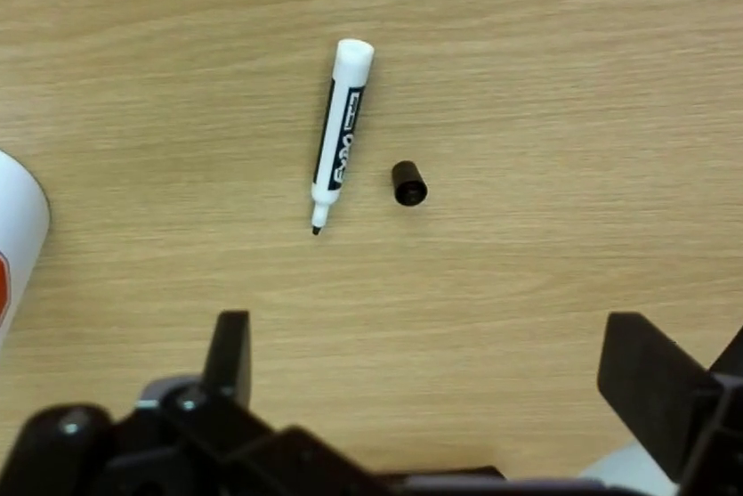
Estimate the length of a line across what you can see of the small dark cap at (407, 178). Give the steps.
Physical size: about 2.8 cm
Edges: (404, 161), (413, 206)
Apparent size = sqrt((413 - 404)^2 + (206 - 161)^2) = 46 px
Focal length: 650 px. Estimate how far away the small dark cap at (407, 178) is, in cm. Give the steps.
Distance from the camera = focal length * physical size / apparent size = 650 * 2.8 / 46 = 39.6 cm
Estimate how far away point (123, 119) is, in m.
0.354
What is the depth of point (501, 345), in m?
0.486
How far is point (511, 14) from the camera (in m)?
0.331
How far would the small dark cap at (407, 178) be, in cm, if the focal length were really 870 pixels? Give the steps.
Distance from the camera = focal length * physical size / apparent size = 870 * 2.8 / 46 = 53.0 cm
